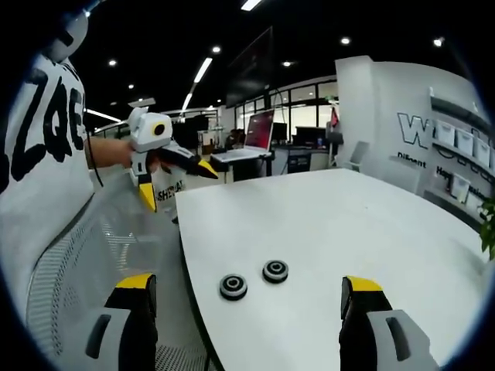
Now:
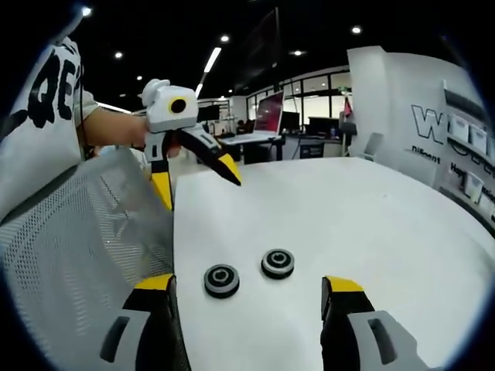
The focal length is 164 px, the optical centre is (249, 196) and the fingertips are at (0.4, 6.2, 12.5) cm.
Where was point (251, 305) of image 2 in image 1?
[257, 306]
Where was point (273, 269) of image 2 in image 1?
[272, 275]
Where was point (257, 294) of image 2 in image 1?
[261, 296]
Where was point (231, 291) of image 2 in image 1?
[242, 294]
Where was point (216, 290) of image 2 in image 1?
[230, 294]
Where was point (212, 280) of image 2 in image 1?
[226, 286]
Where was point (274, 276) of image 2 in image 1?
[273, 281]
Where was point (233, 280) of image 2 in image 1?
[243, 286]
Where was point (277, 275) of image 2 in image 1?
[275, 280]
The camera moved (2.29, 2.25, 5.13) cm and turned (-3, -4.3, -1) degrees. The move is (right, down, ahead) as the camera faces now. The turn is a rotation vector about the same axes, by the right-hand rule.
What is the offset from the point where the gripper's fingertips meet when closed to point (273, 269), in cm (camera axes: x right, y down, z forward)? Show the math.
Same point in image 1: (272, 275)
Lens distortion: too large to triangulate
Estimated depth: about 18.4 cm
Right of the camera: about 2.9 cm
Down from the camera: about 8.9 cm
From the fingertips = (right, down, depth) - fingertips = (2.9, 8.9, 18.4) - (0.4, 6.2, 12.5) = (2.5, 2.7, 5.9) cm
If I closed now, would that point be between the fingertips? no
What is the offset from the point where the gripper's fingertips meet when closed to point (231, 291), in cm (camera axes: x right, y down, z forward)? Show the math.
Same point in image 1: (242, 294)
Lens distortion: noticeable, but triangulation still works here
Without the rotation = (242, 294) rotated by (3, 4.3, 1) degrees = (253, 283)
Parallax in x = 253 - 231 = 22 px
Pixels from centre = 253 - 249 = 4 px
Depth = (focal length * move right - pixels from centre * move ahead) / parallax = (164 * 2.29 - 4 * 5.13) / 22 = (375.56 - 20.52) / 22 = 355.04 / 22 = 16.1 cm
Right of the camera: about -2.0 cm
Down from the camera: about 10.6 cm
From the fingertips = (right, down, depth) - fingertips = (-2.0, 10.6, 16.1) - (0.4, 6.2, 12.5) = (-2.4, 4.4, 3.6) cm
If I closed now, would that point be between the fingertips? no
